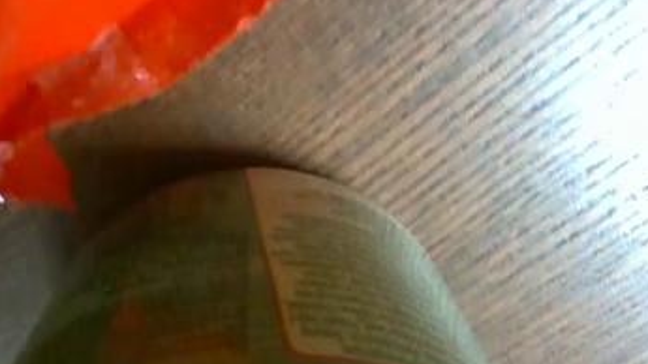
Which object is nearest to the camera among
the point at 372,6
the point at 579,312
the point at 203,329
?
the point at 203,329

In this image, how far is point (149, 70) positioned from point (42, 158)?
0.019 meters

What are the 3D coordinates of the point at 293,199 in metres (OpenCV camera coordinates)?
(-0.005, 0.003, 0.088)

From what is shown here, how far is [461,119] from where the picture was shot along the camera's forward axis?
100mm

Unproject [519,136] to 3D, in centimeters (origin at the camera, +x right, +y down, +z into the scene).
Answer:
(3.1, -0.7, 10.2)

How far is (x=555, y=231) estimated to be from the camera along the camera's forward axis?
0.109 metres

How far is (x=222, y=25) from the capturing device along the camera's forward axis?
0.217 ft

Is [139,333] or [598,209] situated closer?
[139,333]

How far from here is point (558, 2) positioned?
9.4cm

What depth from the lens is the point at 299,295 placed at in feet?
0.219

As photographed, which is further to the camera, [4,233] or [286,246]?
[4,233]

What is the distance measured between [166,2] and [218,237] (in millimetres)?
29

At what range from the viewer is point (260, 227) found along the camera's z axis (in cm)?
7.8

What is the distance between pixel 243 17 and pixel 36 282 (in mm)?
65

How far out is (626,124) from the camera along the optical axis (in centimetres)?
10.3

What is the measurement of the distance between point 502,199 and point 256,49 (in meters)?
0.048

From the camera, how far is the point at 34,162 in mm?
70

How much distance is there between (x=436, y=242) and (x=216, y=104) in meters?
0.045

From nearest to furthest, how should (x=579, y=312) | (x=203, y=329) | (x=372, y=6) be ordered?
1. (x=203, y=329)
2. (x=372, y=6)
3. (x=579, y=312)

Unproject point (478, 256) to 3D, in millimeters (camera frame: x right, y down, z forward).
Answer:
(27, 13, 110)

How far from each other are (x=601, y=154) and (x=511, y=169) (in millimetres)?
15

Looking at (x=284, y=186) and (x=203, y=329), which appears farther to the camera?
(x=284, y=186)

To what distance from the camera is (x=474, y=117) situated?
0.100 meters
